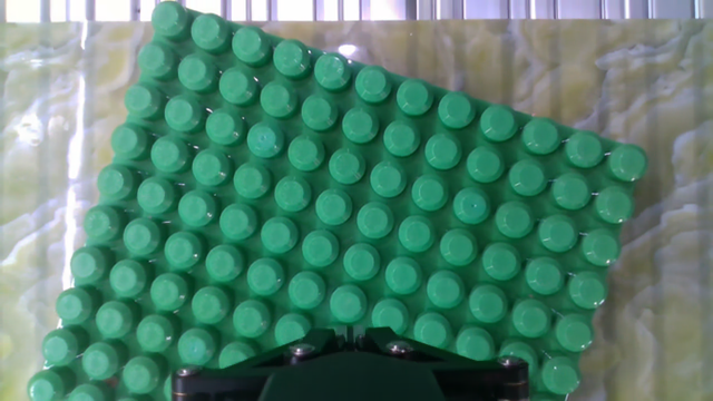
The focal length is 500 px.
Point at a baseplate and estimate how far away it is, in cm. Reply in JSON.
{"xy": [332, 195], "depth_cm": 36.5}
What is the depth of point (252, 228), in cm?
36.7
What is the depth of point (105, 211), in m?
0.370
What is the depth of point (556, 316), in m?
0.365
